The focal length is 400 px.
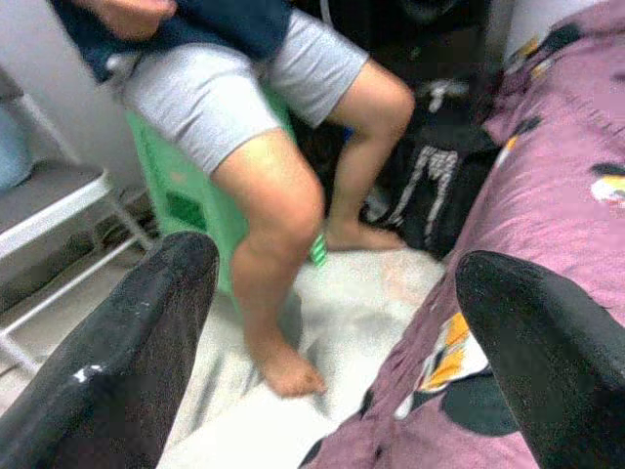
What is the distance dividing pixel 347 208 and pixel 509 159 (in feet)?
1.29

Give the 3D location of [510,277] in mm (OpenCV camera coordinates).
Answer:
(40, 9, 79)

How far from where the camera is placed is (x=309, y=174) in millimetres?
608

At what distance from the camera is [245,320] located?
76.9 cm

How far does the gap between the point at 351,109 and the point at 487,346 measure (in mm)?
766

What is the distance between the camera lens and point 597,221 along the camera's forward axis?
54.2cm

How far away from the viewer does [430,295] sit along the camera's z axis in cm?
98.4

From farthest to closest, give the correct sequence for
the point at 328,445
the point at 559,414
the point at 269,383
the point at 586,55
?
the point at 586,55
the point at 269,383
the point at 328,445
the point at 559,414

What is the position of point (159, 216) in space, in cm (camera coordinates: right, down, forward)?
(-37.4, -4.0, 95.2)

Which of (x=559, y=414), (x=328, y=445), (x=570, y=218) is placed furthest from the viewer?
(x=328, y=445)

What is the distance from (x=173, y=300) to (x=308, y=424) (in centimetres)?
81.2

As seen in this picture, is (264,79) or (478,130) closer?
(264,79)

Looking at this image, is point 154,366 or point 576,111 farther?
point 576,111

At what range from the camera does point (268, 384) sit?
870mm

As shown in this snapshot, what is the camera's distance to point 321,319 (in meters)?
0.98

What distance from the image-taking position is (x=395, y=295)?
1.01m

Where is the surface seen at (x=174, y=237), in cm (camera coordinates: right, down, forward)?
(-3.3, 0.1, 9.3)

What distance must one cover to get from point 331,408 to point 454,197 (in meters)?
0.60

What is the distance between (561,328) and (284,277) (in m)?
0.61

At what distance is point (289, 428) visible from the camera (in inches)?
31.17

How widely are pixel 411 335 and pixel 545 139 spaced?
48.5cm

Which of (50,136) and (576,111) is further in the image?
(50,136)

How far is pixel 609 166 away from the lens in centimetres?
64.4
